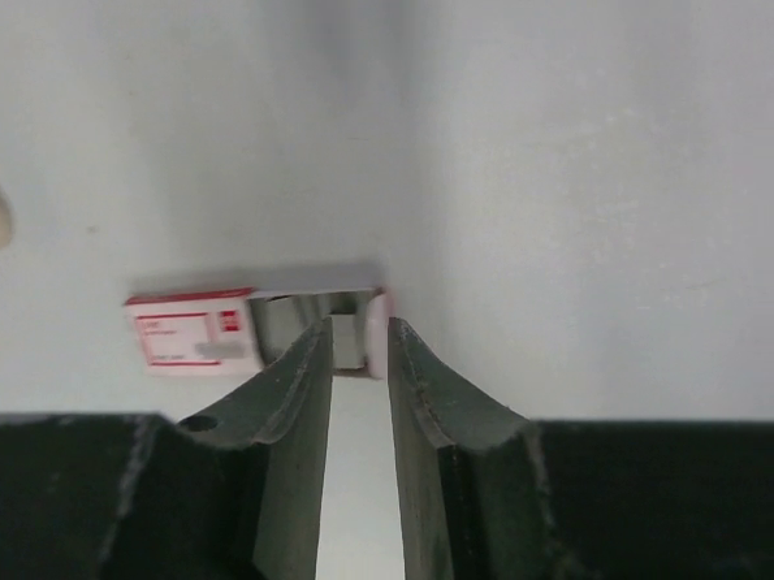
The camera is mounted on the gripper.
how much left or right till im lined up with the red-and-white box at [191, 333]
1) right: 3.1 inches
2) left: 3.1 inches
2) left: 3.1 inches

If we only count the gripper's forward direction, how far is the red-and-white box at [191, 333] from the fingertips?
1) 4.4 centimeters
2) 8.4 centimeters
1) 4.4 centimeters

